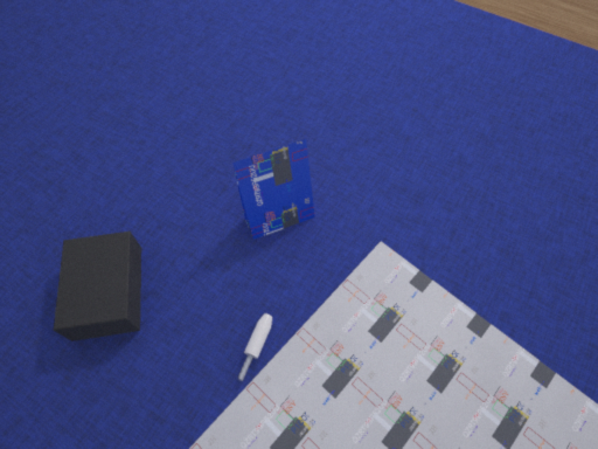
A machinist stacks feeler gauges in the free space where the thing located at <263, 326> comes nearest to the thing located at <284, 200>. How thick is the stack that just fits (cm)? 6.6
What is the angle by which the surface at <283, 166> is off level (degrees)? 74
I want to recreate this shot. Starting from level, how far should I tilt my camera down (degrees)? 61
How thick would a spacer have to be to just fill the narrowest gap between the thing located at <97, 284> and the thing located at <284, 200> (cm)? 8.7
